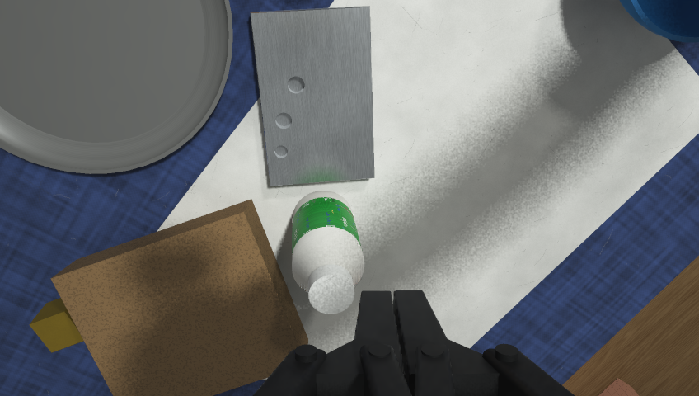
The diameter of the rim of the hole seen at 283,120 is 0.012 m.
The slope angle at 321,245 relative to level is 60°.
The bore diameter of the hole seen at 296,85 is 0.013 m.
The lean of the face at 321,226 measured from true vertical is 0°.
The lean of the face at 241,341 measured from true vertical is 80°.
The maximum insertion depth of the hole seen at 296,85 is 0.008 m.
